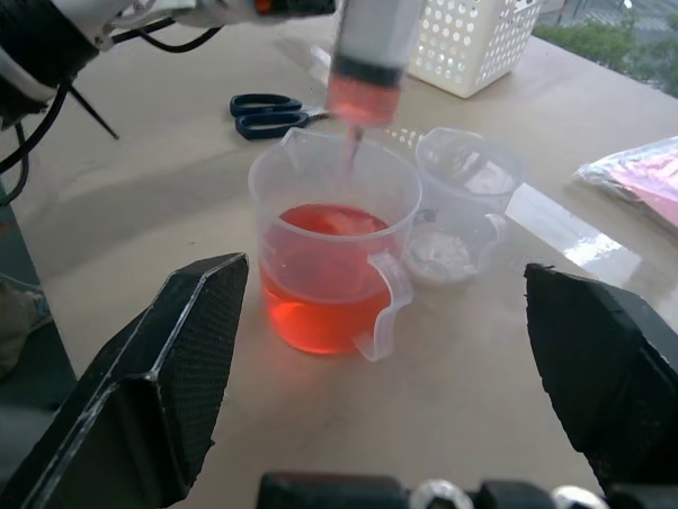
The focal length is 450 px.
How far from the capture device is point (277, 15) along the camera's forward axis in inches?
11.06

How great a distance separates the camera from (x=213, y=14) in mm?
283

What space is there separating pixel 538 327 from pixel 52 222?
345 mm

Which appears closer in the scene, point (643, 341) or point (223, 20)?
point (643, 341)

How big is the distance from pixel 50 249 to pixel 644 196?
484 mm

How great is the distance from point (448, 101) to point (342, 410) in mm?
406

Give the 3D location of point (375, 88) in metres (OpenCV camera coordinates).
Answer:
(0.017, -0.077, 0.207)

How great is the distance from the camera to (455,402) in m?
0.25

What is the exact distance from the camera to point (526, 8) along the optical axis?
0.52 m

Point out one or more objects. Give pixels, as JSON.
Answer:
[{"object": "smaller cup", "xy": [470, 170]}]

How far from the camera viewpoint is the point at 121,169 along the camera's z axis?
374mm

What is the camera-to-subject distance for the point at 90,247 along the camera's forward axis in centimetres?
31.4

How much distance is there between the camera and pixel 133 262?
307 millimetres

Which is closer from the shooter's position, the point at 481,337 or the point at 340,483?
the point at 340,483

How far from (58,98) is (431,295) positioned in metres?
0.28

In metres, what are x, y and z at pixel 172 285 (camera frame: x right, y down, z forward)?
(-0.028, 0.005, 0.075)

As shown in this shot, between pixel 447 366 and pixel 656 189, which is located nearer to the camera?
pixel 447 366

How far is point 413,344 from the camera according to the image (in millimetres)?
277
